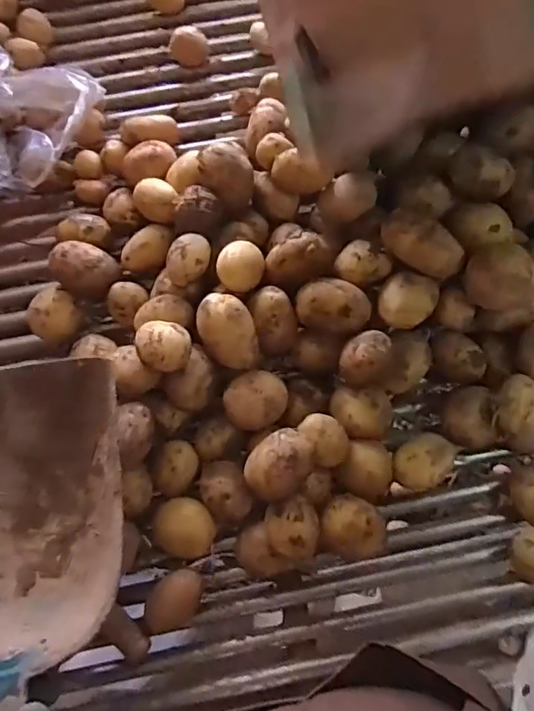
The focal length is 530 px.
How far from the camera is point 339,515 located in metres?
0.508

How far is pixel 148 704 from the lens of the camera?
0.527m

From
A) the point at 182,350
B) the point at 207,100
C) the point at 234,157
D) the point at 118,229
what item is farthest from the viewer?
the point at 207,100

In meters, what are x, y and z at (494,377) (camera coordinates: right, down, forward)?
(0.230, 0.020, 0.541)

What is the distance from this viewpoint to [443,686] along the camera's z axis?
0.407 metres

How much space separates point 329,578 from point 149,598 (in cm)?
18.4

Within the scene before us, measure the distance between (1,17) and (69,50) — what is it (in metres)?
0.102

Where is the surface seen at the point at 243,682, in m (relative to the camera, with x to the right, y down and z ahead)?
(-0.022, 0.305, 0.523)

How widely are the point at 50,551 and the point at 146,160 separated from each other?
0.411m

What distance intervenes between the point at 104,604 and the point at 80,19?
725mm

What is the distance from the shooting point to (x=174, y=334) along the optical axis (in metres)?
0.486

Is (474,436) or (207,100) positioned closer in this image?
(474,436)

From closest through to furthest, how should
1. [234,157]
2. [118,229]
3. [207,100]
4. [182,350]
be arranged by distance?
[182,350]
[234,157]
[118,229]
[207,100]

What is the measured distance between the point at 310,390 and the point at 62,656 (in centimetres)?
30.4

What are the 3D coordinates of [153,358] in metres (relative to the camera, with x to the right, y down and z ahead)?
(-0.104, 0.001, 0.484)

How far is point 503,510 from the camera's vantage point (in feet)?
1.859

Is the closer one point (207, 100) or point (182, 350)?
point (182, 350)

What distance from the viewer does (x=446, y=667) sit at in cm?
51.0

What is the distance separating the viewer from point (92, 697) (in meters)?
0.524

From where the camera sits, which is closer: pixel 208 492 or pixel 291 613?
pixel 208 492

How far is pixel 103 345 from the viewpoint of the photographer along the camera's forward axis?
1.822 ft

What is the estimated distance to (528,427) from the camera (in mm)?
501

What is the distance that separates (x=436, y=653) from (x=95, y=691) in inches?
12.72
